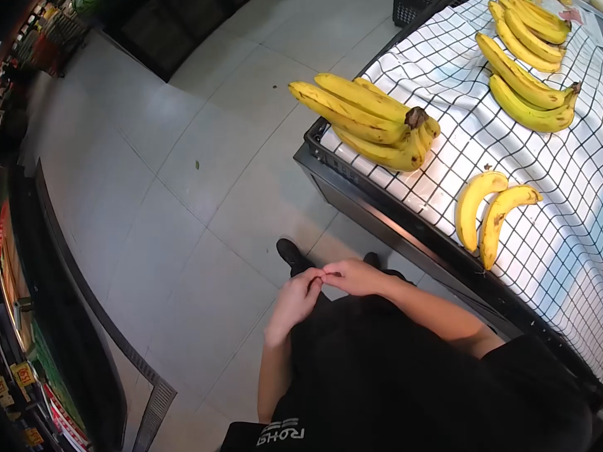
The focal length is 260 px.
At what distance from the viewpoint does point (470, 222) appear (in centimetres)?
37.9

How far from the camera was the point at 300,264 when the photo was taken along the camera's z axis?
125.7 centimetres

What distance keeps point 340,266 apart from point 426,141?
262 mm

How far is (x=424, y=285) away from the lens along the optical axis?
1264 millimetres

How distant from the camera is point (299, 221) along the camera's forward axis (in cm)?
141.6

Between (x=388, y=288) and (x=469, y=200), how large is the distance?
21.4 cm

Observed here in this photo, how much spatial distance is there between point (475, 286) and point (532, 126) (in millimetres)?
378

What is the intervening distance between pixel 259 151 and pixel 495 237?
1318 millimetres

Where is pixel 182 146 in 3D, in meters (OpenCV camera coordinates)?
(-0.800, -0.514, 1.491)

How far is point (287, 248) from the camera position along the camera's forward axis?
4.317 feet

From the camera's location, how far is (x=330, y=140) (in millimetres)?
450

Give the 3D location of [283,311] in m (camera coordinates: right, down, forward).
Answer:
(-0.034, 0.142, 0.411)

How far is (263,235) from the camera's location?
145.3 centimetres

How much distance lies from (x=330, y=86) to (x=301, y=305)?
38.2cm

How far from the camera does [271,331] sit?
0.400m

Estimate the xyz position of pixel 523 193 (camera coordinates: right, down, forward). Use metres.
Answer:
(0.413, -0.062, 0.341)

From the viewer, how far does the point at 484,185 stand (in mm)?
366

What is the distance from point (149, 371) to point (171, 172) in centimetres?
152.4
